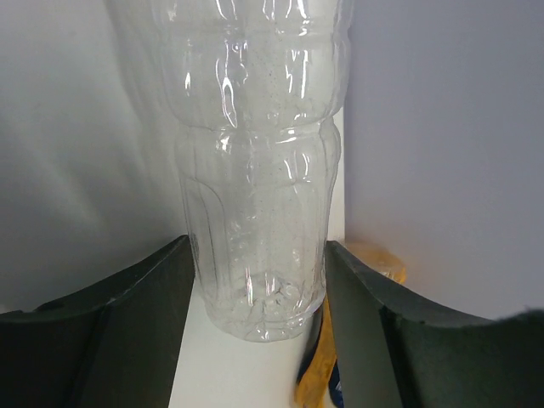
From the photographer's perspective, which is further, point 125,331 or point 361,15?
point 361,15

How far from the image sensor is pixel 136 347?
0.08 meters

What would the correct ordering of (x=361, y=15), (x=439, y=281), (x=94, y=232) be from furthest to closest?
1. (x=439, y=281)
2. (x=361, y=15)
3. (x=94, y=232)

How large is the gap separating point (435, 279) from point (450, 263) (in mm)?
27

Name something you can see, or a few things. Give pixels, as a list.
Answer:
- clear bottle [255,170]

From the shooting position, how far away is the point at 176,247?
4.93 inches

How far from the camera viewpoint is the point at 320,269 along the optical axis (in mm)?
159

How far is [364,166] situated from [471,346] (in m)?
0.24

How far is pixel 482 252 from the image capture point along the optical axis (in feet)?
0.85

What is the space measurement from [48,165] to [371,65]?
20.2cm

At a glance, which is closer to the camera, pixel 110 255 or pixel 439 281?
pixel 110 255

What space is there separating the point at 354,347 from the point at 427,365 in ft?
0.12

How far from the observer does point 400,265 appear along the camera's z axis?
0.31 metres

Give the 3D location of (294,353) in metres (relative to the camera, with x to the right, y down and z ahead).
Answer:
(0.022, 0.134, 0.307)

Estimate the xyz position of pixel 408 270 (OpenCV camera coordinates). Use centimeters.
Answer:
(13.3, 6.0, 32.0)

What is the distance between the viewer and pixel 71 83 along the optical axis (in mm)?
100

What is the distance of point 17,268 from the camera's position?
10.2cm

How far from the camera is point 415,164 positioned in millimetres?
250
